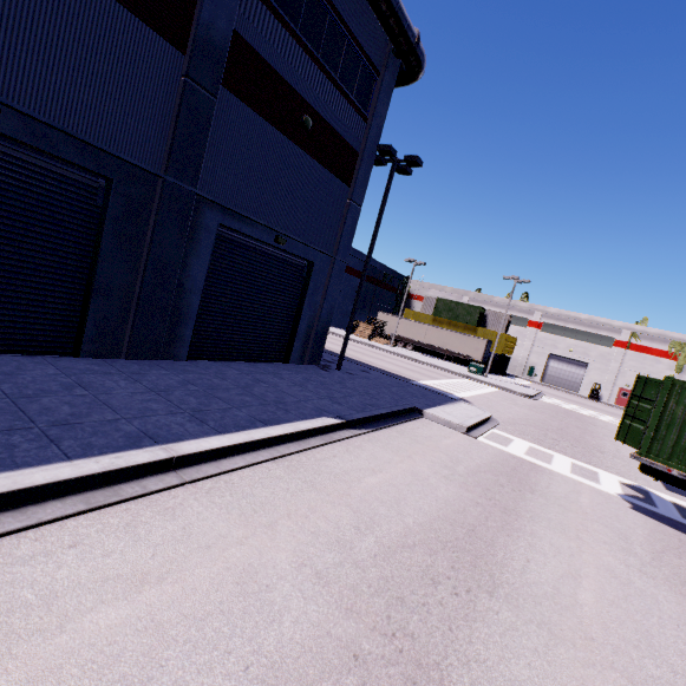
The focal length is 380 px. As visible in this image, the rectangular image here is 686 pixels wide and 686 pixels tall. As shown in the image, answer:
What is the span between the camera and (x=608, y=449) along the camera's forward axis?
17.9 metres

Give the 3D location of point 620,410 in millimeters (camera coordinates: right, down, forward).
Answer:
(34105, 8315, 46131)

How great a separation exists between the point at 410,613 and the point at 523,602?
6.04 feet

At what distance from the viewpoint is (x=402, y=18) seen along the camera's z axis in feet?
46.0

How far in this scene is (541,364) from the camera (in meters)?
55.6

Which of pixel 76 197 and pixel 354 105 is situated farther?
pixel 354 105

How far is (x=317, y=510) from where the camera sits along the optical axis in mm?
5885

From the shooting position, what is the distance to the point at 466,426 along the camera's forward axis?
1322cm

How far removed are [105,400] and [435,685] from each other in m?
6.86

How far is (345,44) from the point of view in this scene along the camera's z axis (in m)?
14.0

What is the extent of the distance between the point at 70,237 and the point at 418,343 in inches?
1612

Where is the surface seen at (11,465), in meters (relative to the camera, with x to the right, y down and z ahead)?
(-4.01, 1.49, 4.57)

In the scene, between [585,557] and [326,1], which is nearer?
[585,557]

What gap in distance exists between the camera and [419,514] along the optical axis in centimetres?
666

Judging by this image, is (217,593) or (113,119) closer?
(217,593)

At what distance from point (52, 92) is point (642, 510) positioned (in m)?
17.2

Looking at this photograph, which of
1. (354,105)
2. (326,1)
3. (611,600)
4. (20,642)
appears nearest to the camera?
(20,642)

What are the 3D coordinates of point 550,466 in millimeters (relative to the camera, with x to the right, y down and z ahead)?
(6680, 3994, 12051)

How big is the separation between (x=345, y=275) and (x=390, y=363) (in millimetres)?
24683

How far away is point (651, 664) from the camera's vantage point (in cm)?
450

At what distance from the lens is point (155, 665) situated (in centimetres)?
302

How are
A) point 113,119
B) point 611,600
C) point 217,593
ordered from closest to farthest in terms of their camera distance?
1. point 217,593
2. point 611,600
3. point 113,119

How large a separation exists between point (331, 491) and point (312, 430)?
2.33m
